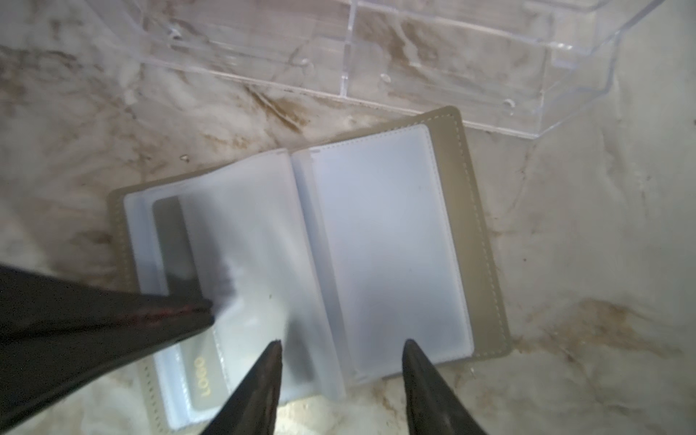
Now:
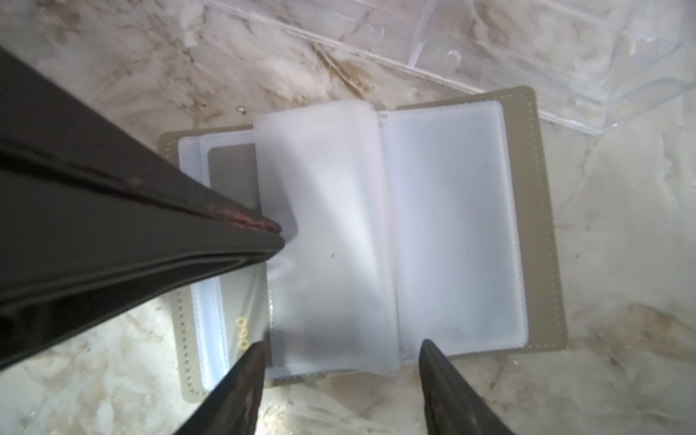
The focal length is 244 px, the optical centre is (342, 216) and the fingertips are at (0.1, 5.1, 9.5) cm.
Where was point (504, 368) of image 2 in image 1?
[461, 376]
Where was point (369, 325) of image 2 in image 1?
[316, 354]
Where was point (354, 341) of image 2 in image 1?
[307, 368]
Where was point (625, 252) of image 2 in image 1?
[573, 250]
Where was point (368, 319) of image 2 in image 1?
[314, 349]
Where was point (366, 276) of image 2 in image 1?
[304, 311]
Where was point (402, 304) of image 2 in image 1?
[345, 333]
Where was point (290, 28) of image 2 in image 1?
[223, 74]
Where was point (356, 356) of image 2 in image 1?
[311, 381]
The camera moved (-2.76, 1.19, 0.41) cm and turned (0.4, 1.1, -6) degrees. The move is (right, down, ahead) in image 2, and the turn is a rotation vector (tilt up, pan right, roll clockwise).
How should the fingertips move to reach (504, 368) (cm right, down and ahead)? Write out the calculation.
Same point in image 1: (461, 376)
Lens distortion: small
Corrected for the turn = (461, 376) rotated by (-0.4, -1.1, 6) degrees = (438, 388)
Disparity in x = 438 − 504 = -66 px
Pixels from centre = 438 − 342 = 96 px
Depth = (focal length × move right − pixels from centre × move ahead) / disparity = (244 × (-2.76) − 96 × 0.41) / (-66) = (-673.44 − 39.36) / (-66) = -712.8 / (-66) = 10.8 cm
Right of the camera ≈ 7.2 cm
Down from the camera ≈ 6.3 cm
From the fingertips = (right, down, depth) − fingertips = (7.2, 6.3, 10.8) − (0.1, 5.1, 9.5) = (7.1, 1.2, 1.3) cm
Between the fingers? no
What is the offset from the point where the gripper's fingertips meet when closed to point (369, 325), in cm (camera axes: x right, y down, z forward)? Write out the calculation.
Same point in image 1: (316, 354)
Lens distortion: small
Corrected for the turn = (316, 354) rotated by (-0.4, -1.1, 6) degrees = (297, 353)
Disparity in x = 297 − 369 = -72 px
Pixels from centre = 297 − 342 = -45 px
Depth = (focal length × move right − pixels from centre × move ahead) / disparity = (244 × (-2.76) − (-45) × 0.41) / (-72) = (-673.44 − (-18.45)) / (-72) = -654.99 / (-72) = 9.1 cm
Right of the camera ≈ 1.0 cm
Down from the camera ≈ 3.8 cm
From the fingertips = (right, down, depth) − fingertips = (1.0, 3.8, 9.1) − (0.1, 5.1, 9.5) = (0.9, -1.3, -0.4) cm
Between the fingers? maybe
